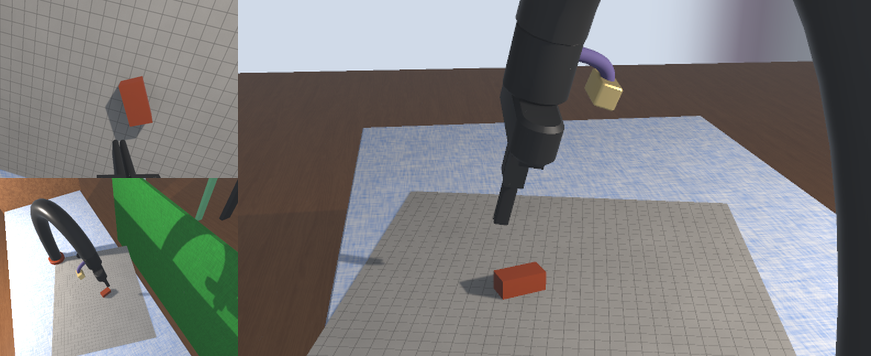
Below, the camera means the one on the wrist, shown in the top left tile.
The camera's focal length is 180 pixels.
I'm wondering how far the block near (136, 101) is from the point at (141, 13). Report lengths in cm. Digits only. 8.9
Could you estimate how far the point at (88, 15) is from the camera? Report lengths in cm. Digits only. 18.8
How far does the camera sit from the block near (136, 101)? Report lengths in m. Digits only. 0.188
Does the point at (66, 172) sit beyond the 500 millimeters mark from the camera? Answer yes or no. No.
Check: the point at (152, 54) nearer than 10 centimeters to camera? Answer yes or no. No.
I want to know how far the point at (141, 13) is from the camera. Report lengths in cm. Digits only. 18.2
